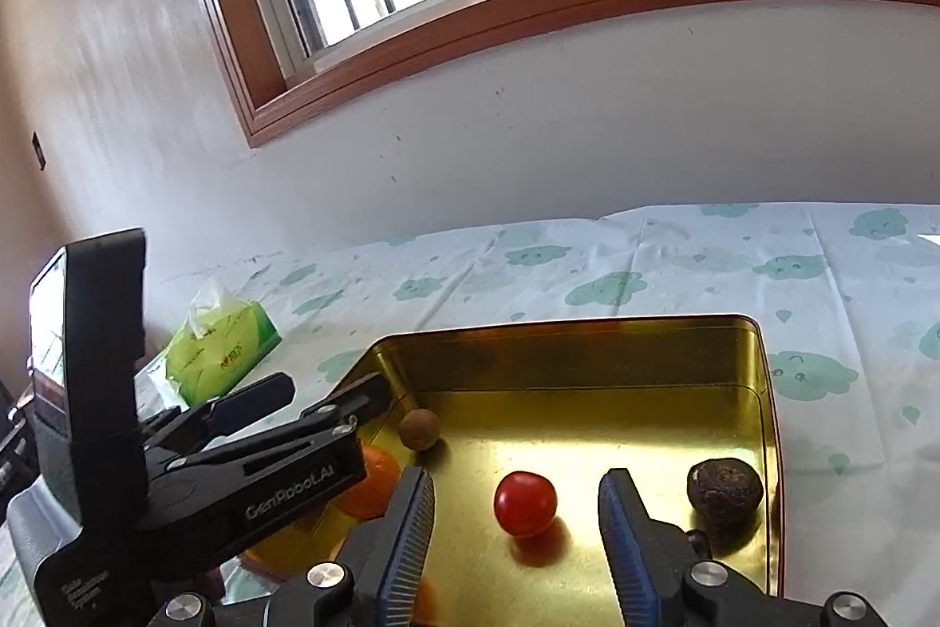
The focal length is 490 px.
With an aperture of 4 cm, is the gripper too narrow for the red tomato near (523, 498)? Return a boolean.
false
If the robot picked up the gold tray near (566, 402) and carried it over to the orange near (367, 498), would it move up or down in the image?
down
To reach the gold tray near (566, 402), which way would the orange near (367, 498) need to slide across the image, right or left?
right
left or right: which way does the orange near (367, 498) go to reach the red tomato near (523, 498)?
right
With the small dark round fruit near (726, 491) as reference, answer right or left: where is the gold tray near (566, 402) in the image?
left
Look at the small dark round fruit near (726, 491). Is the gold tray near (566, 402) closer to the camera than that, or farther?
farther
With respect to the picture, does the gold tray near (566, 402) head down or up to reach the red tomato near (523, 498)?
down
